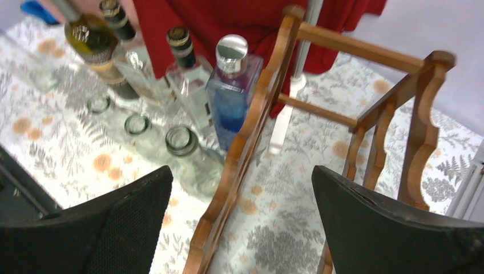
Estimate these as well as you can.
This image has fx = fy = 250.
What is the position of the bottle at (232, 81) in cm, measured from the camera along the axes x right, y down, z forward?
-1.4, -6.7, 28.5
